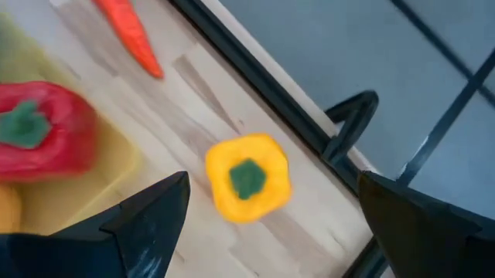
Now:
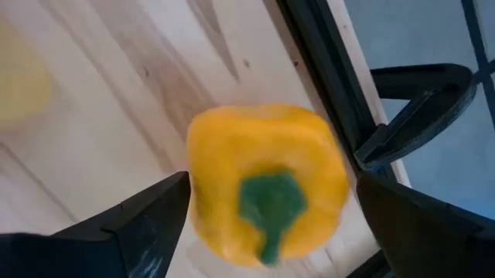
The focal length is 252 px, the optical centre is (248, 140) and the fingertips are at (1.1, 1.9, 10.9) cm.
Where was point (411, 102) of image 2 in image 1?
[347, 119]
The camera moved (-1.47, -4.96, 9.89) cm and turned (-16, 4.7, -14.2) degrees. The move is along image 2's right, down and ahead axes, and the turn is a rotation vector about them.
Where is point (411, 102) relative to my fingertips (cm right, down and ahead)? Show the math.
Same point in image 1: (347, 119)
Lens distortion: small
With the camera's turn undone = (347, 119) rotated by (16, -4.7, 14.2) degrees = (339, 71)
Parallax in x = 339 - 411 = -72 px
Pixels from centre = 339 - 248 = 91 px
Depth = (focal length * move right - pixels from centre * move ahead) / parallax = (252 * (-1.47) - 91 * 9.89) / (-72) = (-370.44 - 899.99) / (-72) = -1270.43 / (-72) = 17.6 cm
Right of the camera = (x - centre x) * depth / focal length = (411 - 248) * 17.6 / 252 = 11.4 cm
Down from the camera = (y - centre y) * depth / focal length = (102 - 140) * 17.6 / 252 = -2.7 cm
From the fingertips = (right, down, depth) - fingertips = (11.4, -2.7, 17.6) - (1.1, 1.9, 10.9) = (10.3, -4.6, 6.7) cm
Would closing now pinch that exact spot? no
